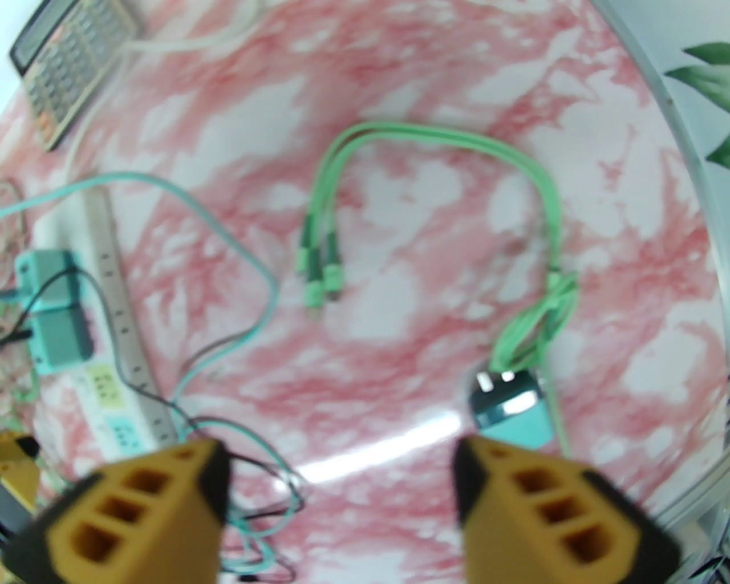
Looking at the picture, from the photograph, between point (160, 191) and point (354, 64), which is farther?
point (160, 191)

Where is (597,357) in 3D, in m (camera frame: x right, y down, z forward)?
(0.157, 0.050, 0.189)

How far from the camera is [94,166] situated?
24.8cm

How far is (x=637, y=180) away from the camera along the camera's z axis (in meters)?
0.171

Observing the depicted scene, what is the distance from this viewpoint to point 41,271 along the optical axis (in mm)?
189

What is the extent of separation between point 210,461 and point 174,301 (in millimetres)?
187

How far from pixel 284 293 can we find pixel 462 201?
0.374 feet

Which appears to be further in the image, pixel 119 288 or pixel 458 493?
pixel 119 288

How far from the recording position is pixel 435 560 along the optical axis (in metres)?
0.227

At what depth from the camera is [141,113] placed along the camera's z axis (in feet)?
0.765

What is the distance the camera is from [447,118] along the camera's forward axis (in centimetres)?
19.3

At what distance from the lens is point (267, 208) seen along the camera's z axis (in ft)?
0.723

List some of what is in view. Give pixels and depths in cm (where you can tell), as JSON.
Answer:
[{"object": "socket", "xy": [122, 353], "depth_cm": 23.1}, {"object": "green cable", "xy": [433, 134]}, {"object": "calculator", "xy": [68, 63], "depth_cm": 22.4}]

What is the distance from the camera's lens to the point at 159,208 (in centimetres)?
23.7

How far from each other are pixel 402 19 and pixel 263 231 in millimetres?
158

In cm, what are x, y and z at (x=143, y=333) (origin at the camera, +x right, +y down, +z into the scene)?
(-14.6, 4.1, 25.2)

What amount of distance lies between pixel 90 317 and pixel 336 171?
198 millimetres

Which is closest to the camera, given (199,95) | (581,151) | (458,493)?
(458,493)
